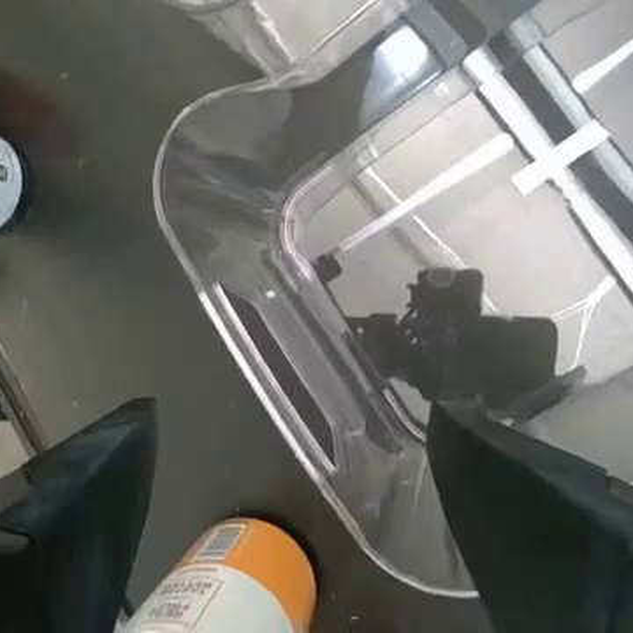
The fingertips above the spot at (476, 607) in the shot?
Yes.
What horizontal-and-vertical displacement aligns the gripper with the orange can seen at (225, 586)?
1.6 cm left, 11.7 cm down.
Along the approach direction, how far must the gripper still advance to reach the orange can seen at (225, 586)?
7.3 cm.
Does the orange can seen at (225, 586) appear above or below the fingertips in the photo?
Below.
